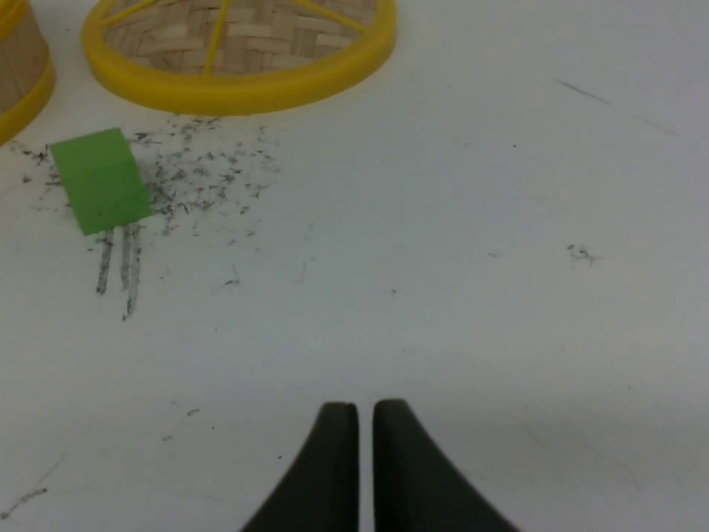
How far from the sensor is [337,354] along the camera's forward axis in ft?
0.892

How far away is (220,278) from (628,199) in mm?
206

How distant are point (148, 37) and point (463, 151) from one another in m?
0.220

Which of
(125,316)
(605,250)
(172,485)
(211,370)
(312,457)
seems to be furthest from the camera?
(605,250)

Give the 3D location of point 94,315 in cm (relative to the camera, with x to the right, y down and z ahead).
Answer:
(-11.3, 2.2, 28.9)

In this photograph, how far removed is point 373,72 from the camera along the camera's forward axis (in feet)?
1.459

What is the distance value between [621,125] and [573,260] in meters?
0.125

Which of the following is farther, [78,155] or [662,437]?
[78,155]

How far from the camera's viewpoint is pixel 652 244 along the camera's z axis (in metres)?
0.317

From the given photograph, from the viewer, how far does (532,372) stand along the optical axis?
0.263 metres

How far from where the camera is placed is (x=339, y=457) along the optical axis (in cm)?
9.3

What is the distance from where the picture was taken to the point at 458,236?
12.76 inches

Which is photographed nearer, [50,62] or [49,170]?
[49,170]

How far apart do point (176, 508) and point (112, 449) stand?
0.036 m

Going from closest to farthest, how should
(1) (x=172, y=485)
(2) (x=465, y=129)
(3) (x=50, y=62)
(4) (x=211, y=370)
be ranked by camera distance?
(1) (x=172, y=485) < (4) (x=211, y=370) < (2) (x=465, y=129) < (3) (x=50, y=62)

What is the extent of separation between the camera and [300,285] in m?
0.301

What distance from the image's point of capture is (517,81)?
43.3 cm

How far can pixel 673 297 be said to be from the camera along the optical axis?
0.292 meters

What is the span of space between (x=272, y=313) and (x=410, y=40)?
27.2cm

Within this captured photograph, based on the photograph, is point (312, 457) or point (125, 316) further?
point (125, 316)

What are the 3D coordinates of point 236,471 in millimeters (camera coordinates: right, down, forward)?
(-41, 72, 233)

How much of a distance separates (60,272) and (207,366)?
96 millimetres

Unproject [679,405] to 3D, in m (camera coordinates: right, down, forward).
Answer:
(0.120, 0.052, 0.252)
